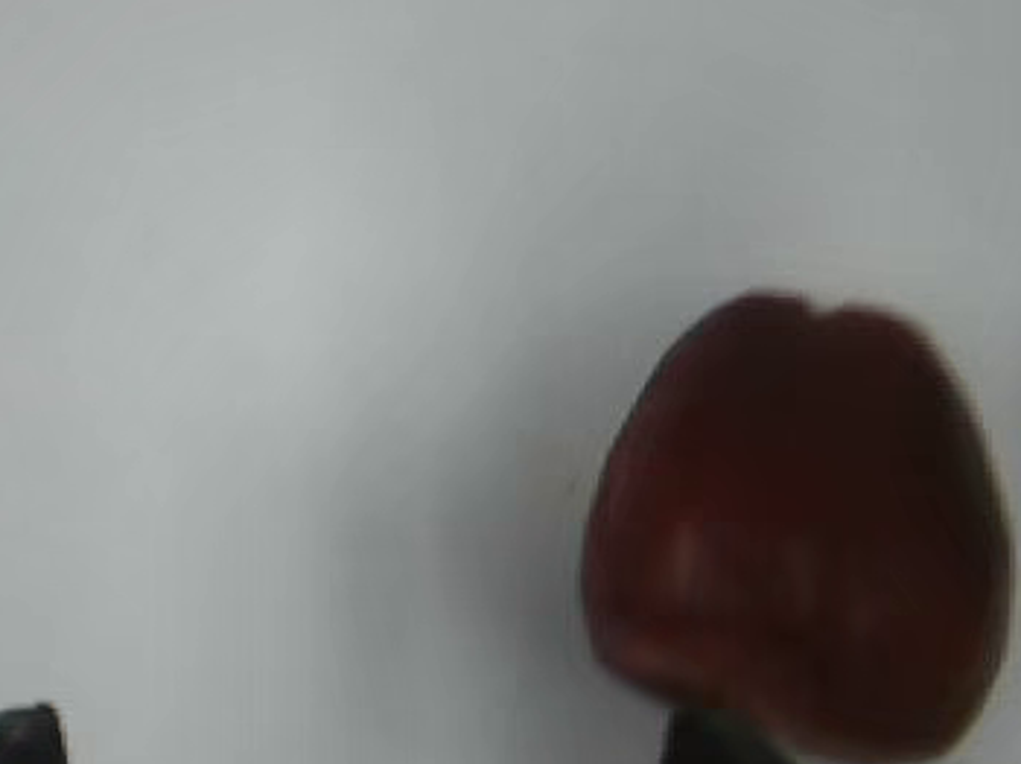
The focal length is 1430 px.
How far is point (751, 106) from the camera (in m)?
0.288
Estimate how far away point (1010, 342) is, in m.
0.285
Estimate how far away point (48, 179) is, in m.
0.306
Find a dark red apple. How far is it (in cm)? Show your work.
Location: (803, 532)
Endpoints: (613, 448), (1011, 591)
Apparent size = sqrt((1011 - 613)^2 + (591 - 448)^2) = 423 px
Real size: about 7.3 cm
Distance from the camera = focal length * real size / apparent size = 1430 * 7.3 / 423 = 24.7 cm
